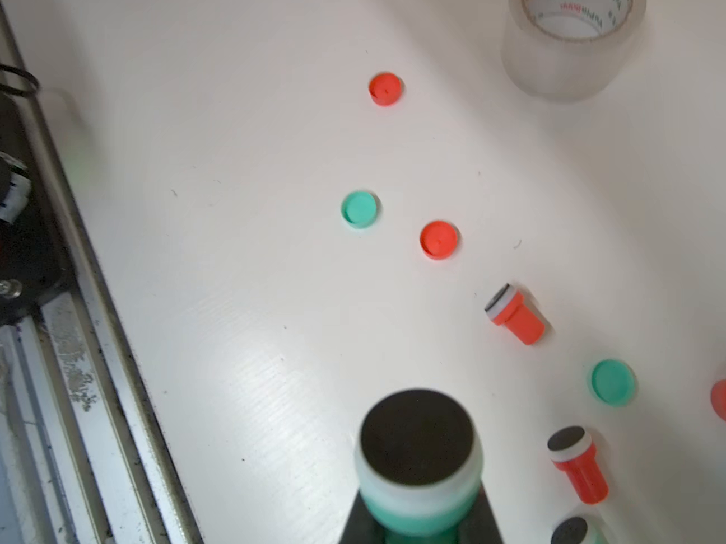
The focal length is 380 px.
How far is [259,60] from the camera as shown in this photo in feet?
1.156

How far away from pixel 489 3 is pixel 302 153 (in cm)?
20.7

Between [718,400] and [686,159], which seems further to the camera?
[686,159]

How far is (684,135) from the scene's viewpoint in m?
0.254

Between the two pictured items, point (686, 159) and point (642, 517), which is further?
point (686, 159)

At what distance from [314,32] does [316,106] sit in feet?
0.246

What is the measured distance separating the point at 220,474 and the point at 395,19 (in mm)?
361

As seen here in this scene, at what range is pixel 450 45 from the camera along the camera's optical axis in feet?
1.045

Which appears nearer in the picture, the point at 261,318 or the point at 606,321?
the point at 606,321

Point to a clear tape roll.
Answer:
(576, 24)

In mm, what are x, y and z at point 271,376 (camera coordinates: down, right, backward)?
(67, -59, -269)

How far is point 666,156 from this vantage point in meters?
0.252

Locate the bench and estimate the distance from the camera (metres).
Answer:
[252,356], 0.276 metres

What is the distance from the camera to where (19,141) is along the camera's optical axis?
0.366 m

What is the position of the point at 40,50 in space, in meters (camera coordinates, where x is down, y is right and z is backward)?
(-0.192, -0.295, -0.405)

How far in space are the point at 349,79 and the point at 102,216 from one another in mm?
224

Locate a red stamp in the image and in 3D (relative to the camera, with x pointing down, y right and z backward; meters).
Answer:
[515, 314], at (0.025, 0.097, -0.225)

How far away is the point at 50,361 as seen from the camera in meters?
0.308

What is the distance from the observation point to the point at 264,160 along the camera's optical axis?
32.1cm

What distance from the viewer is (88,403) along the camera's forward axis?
0.953 ft
